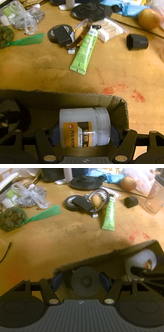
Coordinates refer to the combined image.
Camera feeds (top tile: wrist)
- Euclidean the orange label at (x=84, y=127)–the round wooden table at (x=152, y=79): 20.9 centimetres
- range to the onion at (x=149, y=18): 29.1 centimetres
- the green tube at (x=85, y=51) depth from viewpoint: 25.0 centimetres
- additional distance point (x=40, y=74) beyond the orange label at (x=84, y=127): 16.2 centimetres
- point (x=75, y=52) camera range: 29.0 centimetres
- estimated depth of the round wooden table at (x=152, y=79): 24.0 centimetres
- point (x=137, y=81) compared to point (x=97, y=45), nearer: point (x=137, y=81)
- more remote of point (x=154, y=138) and point (x=93, y=20): point (x=93, y=20)
